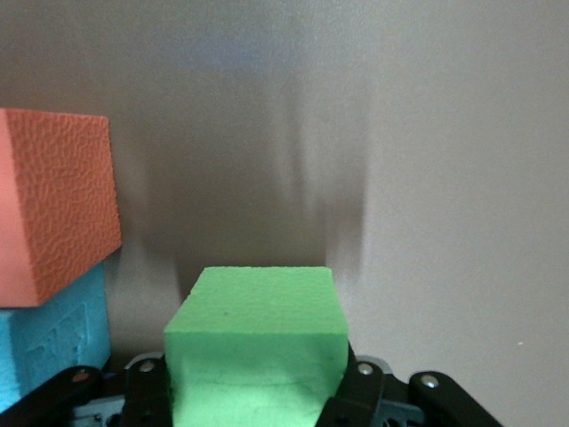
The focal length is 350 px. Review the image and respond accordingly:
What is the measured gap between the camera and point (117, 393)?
0.11 meters

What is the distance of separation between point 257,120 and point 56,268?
3.77 inches

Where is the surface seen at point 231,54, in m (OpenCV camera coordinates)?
(-0.024, -0.069, 0.145)

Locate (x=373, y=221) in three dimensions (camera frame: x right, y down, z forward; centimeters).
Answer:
(4.2, 0.2, 16.6)

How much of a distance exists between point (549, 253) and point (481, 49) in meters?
0.11

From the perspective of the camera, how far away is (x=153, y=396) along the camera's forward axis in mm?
92

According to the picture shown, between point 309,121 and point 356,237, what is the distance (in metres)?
0.06

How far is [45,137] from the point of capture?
0.11 meters

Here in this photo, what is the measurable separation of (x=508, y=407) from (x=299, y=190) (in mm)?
177

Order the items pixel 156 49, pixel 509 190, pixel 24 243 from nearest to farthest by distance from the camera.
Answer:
1. pixel 24 243
2. pixel 156 49
3. pixel 509 190

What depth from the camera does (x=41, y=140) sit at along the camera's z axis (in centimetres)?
10.8

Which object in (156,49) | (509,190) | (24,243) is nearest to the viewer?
(24,243)

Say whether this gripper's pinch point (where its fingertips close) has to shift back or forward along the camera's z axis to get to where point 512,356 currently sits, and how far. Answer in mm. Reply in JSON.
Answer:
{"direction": "forward", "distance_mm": 25}

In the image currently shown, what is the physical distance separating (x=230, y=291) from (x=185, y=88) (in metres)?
0.09

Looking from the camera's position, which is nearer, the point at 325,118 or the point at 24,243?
the point at 24,243

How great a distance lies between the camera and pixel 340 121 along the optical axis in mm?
155

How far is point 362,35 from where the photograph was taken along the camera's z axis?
0.15 metres

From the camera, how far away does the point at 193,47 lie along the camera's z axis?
144 millimetres

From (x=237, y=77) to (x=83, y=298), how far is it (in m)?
0.12

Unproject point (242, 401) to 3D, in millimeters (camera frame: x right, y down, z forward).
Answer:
(-15, 60, 112)

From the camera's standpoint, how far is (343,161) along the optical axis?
159 millimetres

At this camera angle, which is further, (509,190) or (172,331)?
(509,190)

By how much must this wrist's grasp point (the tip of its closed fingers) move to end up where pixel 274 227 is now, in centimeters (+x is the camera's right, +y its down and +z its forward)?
(0.4, -5.8, 0.0)

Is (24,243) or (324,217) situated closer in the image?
(24,243)

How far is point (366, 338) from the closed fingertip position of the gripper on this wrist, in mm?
55

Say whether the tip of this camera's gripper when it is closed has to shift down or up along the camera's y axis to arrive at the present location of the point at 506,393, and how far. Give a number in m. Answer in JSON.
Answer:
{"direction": "down", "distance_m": 0.039}

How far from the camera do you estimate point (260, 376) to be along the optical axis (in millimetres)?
110
